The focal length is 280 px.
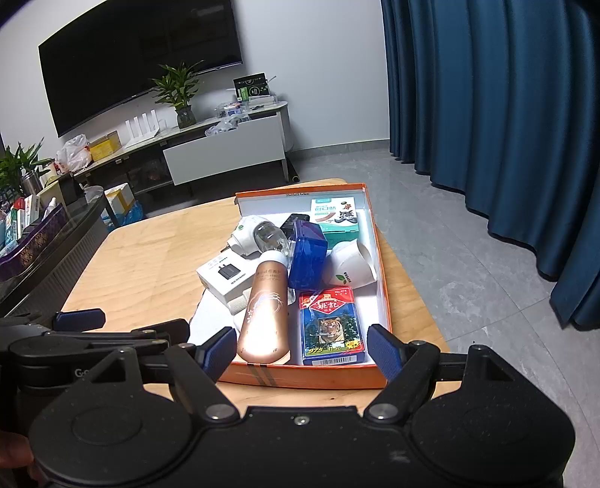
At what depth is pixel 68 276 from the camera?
0.533 metres

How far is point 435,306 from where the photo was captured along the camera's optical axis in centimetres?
75.5

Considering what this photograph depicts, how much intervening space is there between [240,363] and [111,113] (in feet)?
6.333

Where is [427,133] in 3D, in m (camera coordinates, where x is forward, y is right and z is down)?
(1.272, 0.671, -0.694)

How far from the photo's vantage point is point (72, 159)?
1.172m

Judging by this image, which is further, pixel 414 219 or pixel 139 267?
pixel 414 219

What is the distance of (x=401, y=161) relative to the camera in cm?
158.2

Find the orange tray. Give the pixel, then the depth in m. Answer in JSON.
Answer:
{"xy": [300, 377], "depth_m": 0.224}

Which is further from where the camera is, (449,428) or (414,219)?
(414,219)

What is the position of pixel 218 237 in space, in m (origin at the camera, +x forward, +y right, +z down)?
(0.464, -0.144, -0.044)

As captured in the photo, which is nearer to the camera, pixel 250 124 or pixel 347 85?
pixel 250 124

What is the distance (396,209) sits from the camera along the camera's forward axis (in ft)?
3.901

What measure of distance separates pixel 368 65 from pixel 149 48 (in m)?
1.353

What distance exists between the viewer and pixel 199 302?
0.345 m

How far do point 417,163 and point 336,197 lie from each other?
122.4 cm

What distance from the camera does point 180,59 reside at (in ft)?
3.891

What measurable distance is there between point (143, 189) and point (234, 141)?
0.648 m

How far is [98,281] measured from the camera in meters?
0.419
